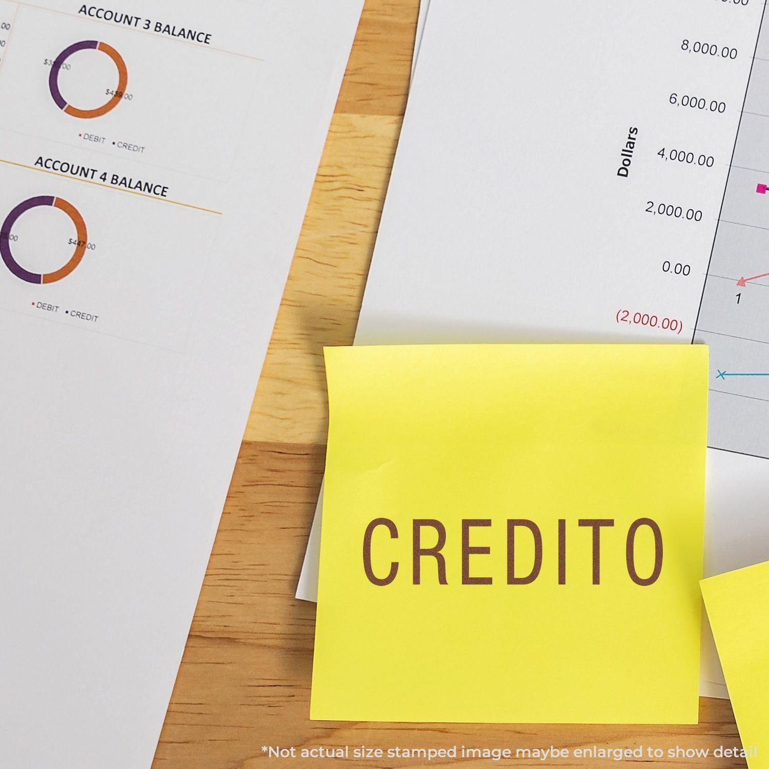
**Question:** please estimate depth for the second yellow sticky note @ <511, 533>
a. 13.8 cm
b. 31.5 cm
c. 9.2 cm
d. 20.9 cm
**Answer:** d

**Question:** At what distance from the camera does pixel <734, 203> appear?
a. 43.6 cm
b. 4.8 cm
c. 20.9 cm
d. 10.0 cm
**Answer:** c

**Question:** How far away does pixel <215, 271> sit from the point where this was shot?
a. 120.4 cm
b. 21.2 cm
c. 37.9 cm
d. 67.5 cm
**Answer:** b

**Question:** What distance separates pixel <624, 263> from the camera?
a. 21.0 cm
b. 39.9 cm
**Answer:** a

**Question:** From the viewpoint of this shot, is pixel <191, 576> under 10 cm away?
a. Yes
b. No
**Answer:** b

